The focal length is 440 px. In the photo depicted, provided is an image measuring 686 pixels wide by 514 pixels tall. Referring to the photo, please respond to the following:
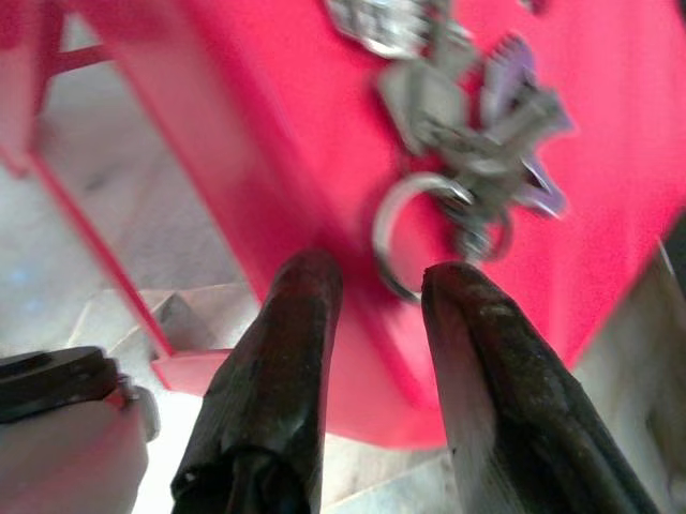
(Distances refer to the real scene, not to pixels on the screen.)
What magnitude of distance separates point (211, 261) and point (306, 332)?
0.513m

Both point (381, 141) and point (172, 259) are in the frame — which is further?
point (172, 259)

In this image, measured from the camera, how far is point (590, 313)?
0.503ft

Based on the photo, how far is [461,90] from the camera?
0.400ft

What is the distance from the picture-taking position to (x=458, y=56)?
0.122 metres

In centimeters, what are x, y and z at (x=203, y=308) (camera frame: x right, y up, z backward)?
(-17.2, -7.8, -54.7)

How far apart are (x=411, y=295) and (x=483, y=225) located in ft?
0.101

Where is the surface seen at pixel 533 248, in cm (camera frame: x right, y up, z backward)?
(6.3, -0.1, -13.9)

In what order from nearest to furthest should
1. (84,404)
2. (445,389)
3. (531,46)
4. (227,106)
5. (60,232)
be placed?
(445,389), (227,106), (531,46), (84,404), (60,232)

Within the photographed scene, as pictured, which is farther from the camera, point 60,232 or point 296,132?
point 60,232

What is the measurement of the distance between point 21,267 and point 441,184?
503 mm

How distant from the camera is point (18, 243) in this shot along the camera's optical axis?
17.95 inches

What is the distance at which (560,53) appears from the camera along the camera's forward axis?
154 mm

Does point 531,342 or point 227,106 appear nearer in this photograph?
point 531,342

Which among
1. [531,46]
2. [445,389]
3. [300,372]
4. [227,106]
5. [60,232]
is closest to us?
[300,372]

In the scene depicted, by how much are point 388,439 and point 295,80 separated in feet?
0.360

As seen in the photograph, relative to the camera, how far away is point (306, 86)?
102mm

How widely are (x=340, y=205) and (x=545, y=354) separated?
2.27 inches

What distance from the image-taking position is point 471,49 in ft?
0.417

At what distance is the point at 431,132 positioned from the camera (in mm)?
113

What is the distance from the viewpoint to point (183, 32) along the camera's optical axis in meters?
0.102

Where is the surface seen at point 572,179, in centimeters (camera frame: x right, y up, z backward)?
(8.4, 2.4, -15.3)

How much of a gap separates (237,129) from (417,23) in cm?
5.6
